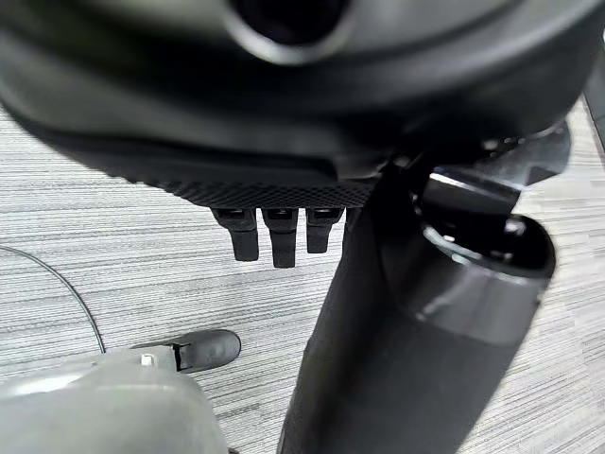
Between pixel (286, 414) and pixel (360, 253), the more distant from the lens is pixel (286, 414).
The distance from the camera to pixel (176, 224) is 58.2 cm.
Out of pixel (554, 25) and pixel (83, 399), the one further from the camera is pixel (83, 399).
The photo places pixel (304, 372) at a depth of 9.9 cm.
